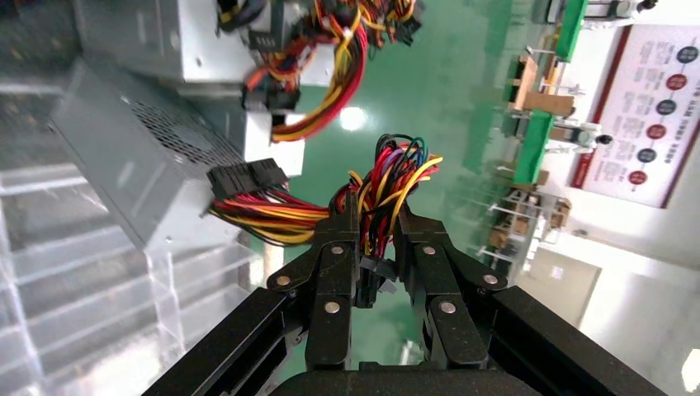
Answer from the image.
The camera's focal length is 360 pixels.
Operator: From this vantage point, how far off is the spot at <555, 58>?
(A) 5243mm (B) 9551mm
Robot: A
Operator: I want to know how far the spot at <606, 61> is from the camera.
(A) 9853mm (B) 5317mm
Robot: B
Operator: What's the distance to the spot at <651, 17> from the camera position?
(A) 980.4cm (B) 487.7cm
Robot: B
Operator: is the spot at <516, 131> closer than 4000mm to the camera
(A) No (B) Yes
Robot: A
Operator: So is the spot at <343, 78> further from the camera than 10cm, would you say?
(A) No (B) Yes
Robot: B
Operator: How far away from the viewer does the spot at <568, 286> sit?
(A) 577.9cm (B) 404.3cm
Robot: A
